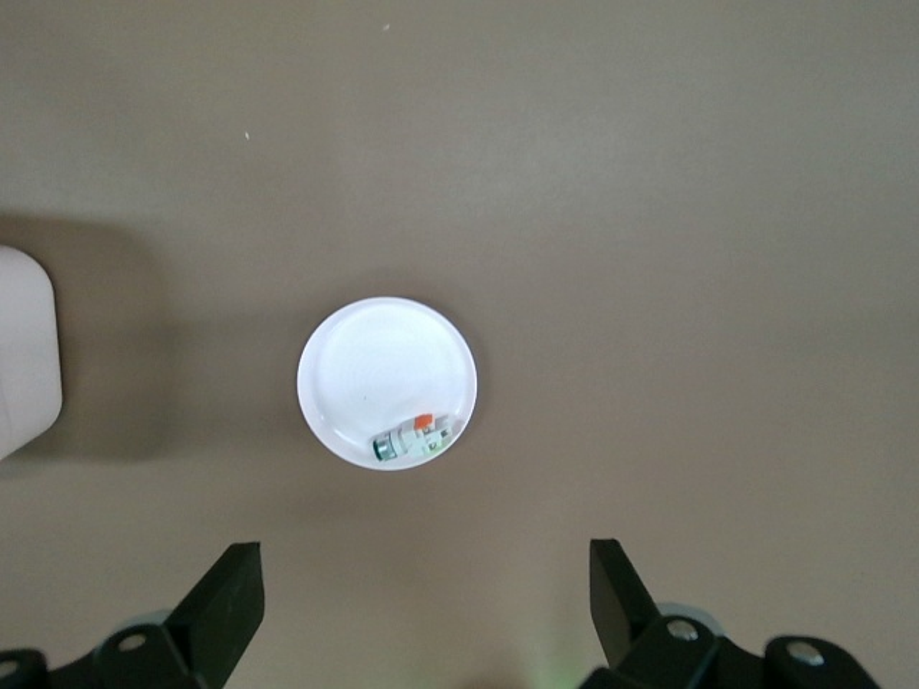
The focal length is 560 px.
Is the white plate at column 384, row 362 less than 78 centimetres from the gripper's fingertips?
Yes
